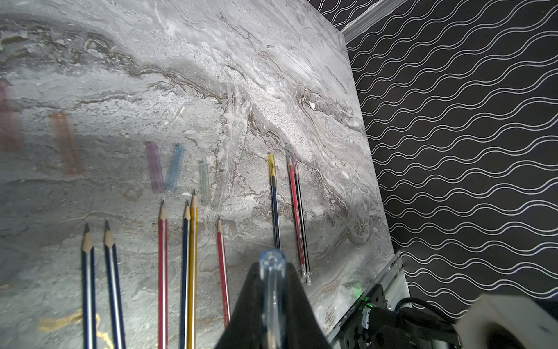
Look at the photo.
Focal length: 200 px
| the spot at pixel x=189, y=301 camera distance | 19 cm |
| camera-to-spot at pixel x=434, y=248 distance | 53 cm |
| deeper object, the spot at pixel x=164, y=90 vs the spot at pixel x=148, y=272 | The spot at pixel x=164, y=90 |
